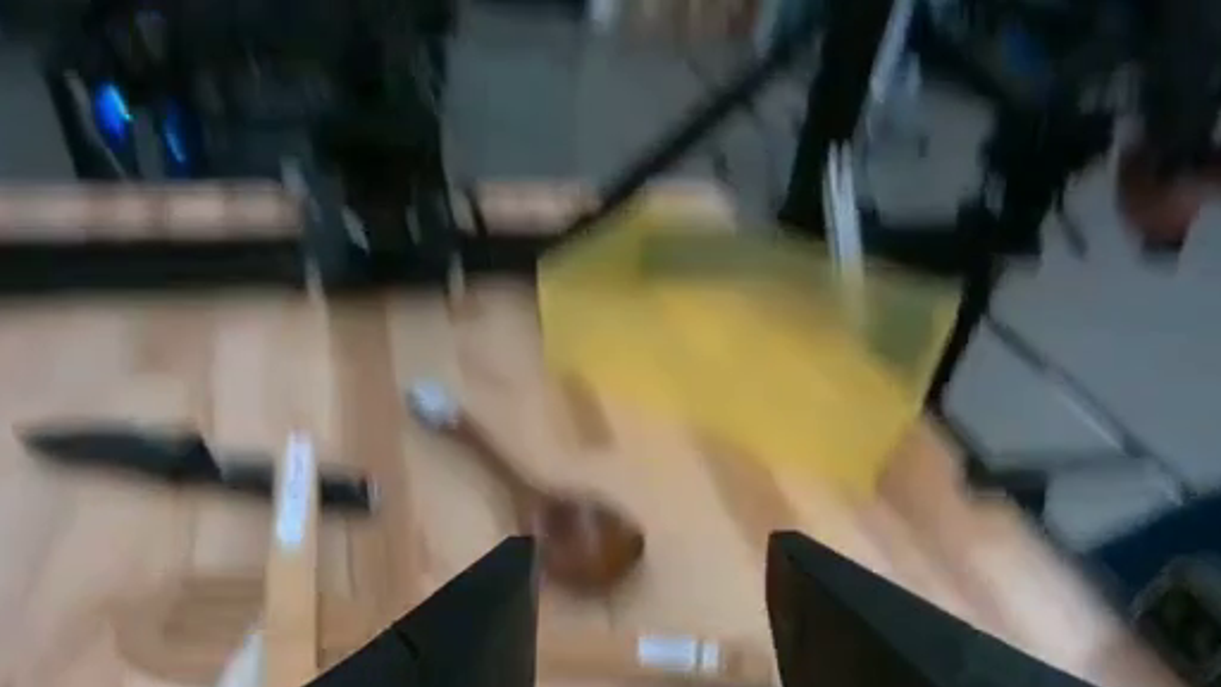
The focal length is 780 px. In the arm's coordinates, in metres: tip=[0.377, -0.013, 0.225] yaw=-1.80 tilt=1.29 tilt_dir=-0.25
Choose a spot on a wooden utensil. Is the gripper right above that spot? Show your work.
Wooden utensil: pixel (590, 537)
Going straight down, the gripper lands: below the picture
Error right in the picture ~ 0.004 m
Error up in the picture ~ 0.223 m
Picture right, in the arm's axes = (cos(yaw), sin(yaw)) = (cos(-1.80), sin(-1.80)) = (-0.227, -0.974)
Picture up, in the arm's axes = (-sin(yaw), cos(yaw)) = (0.974, -0.227)
Move = error right * picture right + error up * picture up = 0.004 * (-0.227, -0.974) + 0.223 * (0.974, -0.227) = (0.216, -0.055) m
Goal = tip + move = (0.377, -0.013) + (0.216, -0.055) = (0.593, -0.068) m
Length of the move = sqrt(0.216**2 + (-0.055)**2) = 0.223 m
Lined up (within 0.02 m)? 0.223 >= 0.02, so no
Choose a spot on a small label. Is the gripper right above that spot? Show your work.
Small label: pixel (296, 466)
Going straight down, the gripper lands: below the picture
Error right in the picture ~ -0.164 m
Error up in the picture ~ 0.266 m
Picture right, in the arm's axes = (cos(yaw), sin(yaw)) = (cos(-1.80), sin(-1.80)) = (-0.227, -0.974)
Picture up, in the arm's axes = (-sin(yaw), cos(yaw)) = (0.974, -0.227)
Move = error right * picture right + error up * picture up = -0.164 * (-0.227, -0.974) + 0.266 * (0.974, -0.227) = (0.296, 0.099) m
Goal = tip + move = (0.377, -0.013) + (0.296, 0.099) = (0.673, 0.086) m
Length of the move = sqrt(0.296**2 + 0.099**2) = 0.312 m
Lined up (within 0.02 m)? 0.312 >= 0.02, so no
